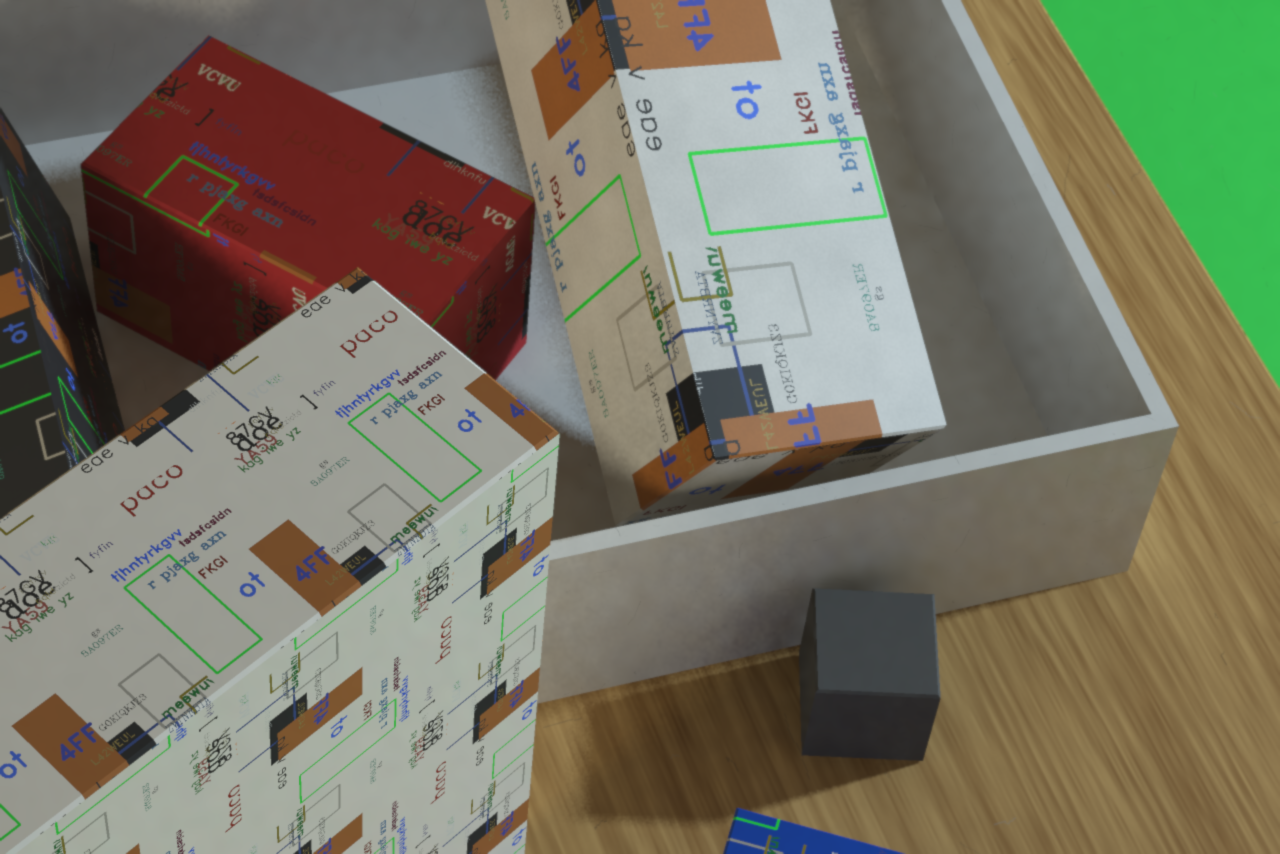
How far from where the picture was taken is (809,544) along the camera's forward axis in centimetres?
87.4

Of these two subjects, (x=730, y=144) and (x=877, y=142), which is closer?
(x=730, y=144)

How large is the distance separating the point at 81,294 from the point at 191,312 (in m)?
0.036

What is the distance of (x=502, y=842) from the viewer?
701mm

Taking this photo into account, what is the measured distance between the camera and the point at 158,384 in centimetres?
95.7

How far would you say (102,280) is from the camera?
0.957 m

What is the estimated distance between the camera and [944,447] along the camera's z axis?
3.164 ft

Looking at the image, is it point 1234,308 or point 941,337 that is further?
point 1234,308

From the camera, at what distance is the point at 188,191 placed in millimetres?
912

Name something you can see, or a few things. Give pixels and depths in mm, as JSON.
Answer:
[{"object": "box", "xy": [293, 216], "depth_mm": 909}]

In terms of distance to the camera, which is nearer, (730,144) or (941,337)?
(730,144)

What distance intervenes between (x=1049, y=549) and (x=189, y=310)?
277 mm

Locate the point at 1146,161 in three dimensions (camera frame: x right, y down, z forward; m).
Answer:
(0.369, -0.193, 2.195)

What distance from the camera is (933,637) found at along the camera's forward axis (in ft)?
2.885

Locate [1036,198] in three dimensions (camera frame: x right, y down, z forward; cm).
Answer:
(12.4, -7.1, 94.0)

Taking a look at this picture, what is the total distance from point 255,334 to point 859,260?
191 millimetres

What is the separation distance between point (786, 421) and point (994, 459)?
0.066 m

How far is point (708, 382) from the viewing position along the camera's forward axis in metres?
0.844
